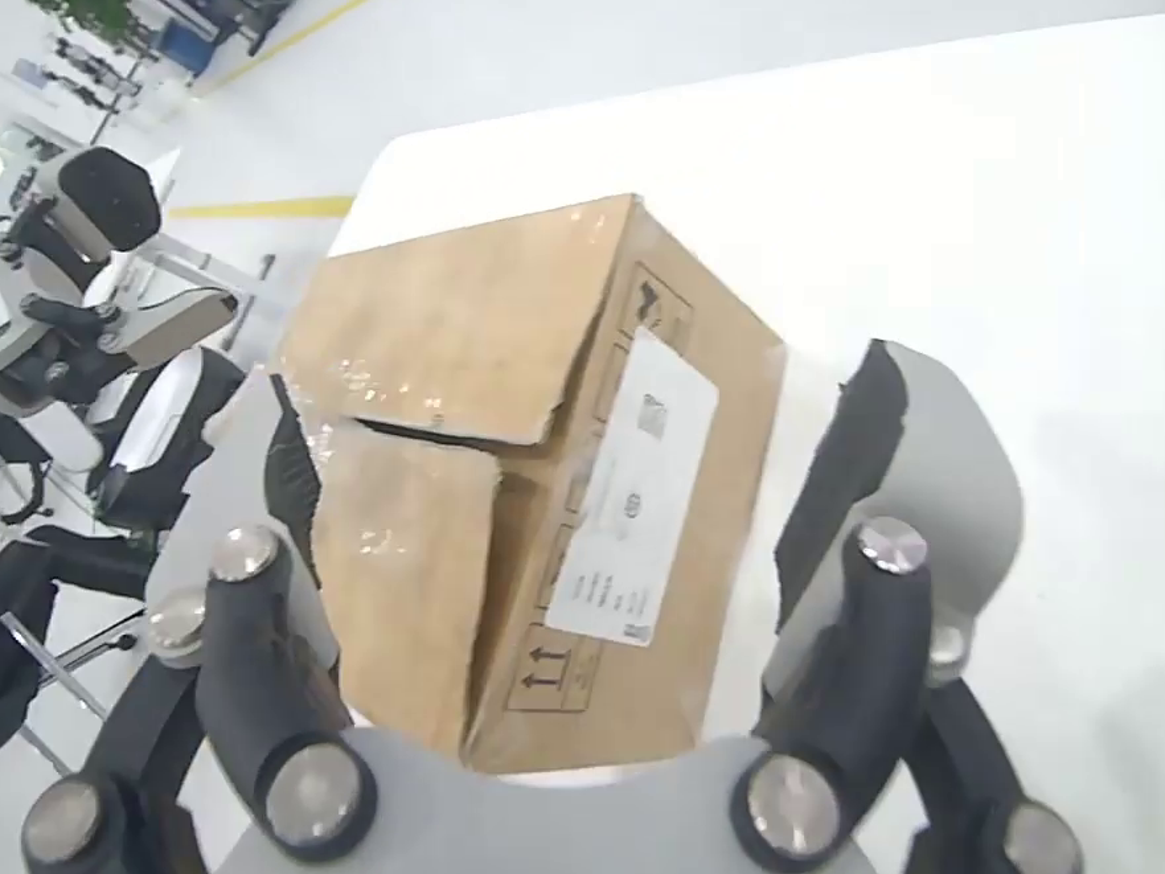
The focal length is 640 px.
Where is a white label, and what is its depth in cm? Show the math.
Location: (632, 485)
Edges: (594, 637), (680, 357)
Size in pixels = sqrt((680 - 594)**2 + (637 - 357)**2) = 293 px
Actual size ~ 12.9 cm
Depth = focal length * actual size / size in pixels = 640 * 12.9 / 293 = 28.2 cm
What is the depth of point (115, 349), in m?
0.269
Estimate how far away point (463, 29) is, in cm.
248.4
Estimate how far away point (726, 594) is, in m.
0.342
